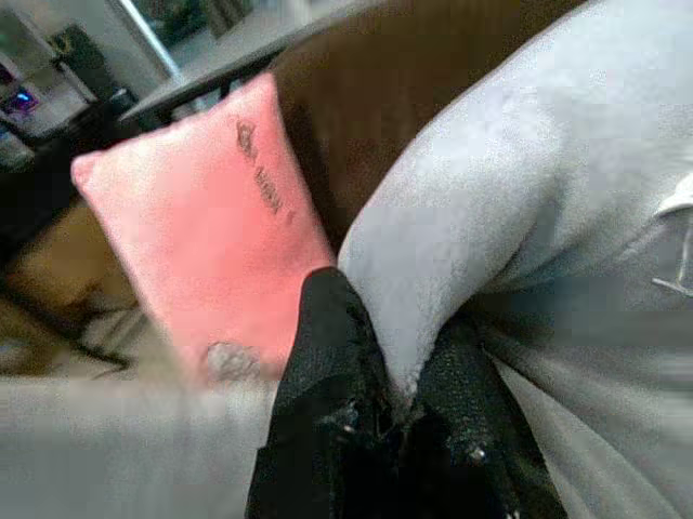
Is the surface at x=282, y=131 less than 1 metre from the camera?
yes
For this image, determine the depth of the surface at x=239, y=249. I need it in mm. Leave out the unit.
524
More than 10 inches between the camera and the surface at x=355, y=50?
yes
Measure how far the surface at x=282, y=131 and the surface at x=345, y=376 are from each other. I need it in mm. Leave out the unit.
522
